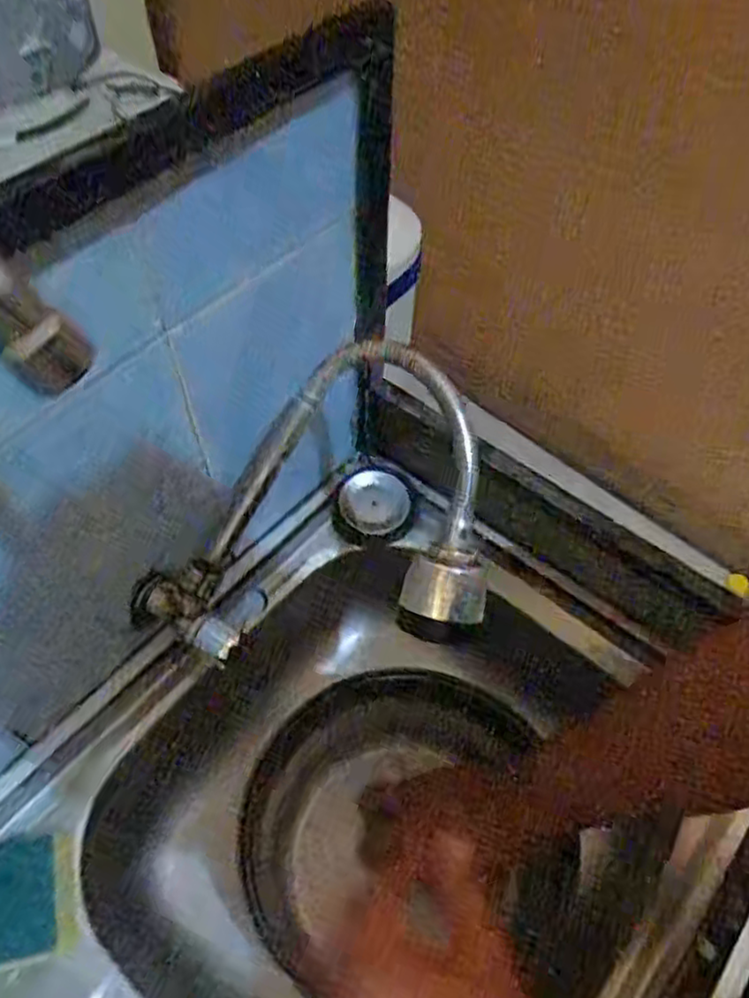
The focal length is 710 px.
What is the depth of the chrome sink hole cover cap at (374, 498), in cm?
63.7
